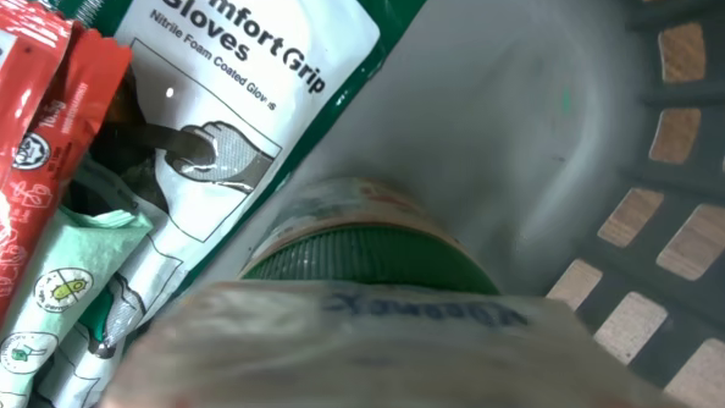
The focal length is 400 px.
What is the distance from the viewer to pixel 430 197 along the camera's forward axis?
0.139 metres

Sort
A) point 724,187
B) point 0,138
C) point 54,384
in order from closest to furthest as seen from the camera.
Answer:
point 0,138 < point 724,187 < point 54,384

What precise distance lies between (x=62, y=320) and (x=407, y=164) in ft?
0.355

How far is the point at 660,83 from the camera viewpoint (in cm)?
12.0

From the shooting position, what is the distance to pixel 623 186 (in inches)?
5.15

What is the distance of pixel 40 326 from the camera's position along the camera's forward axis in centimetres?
10.1

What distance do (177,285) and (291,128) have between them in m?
0.062

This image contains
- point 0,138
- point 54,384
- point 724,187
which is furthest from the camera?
point 54,384

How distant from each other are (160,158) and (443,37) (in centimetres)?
9.4

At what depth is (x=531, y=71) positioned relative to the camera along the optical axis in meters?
0.132

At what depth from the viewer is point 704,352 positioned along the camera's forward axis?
9.1cm

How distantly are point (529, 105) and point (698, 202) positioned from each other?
0.186 ft

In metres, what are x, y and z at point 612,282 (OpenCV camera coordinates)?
(0.076, 0.024, 0.119)

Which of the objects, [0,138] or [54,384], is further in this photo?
[54,384]

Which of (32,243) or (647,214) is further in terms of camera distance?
(647,214)

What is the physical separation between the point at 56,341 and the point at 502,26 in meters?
0.159

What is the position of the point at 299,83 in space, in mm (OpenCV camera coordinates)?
(-18, -35, 116)

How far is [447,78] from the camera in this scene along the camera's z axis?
0.129 meters

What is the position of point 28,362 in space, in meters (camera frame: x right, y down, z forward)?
(-0.086, 0.041, 0.104)

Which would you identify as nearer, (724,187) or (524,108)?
(724,187)

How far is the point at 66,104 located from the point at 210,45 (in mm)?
41

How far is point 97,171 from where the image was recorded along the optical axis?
0.118m

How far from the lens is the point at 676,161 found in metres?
0.117
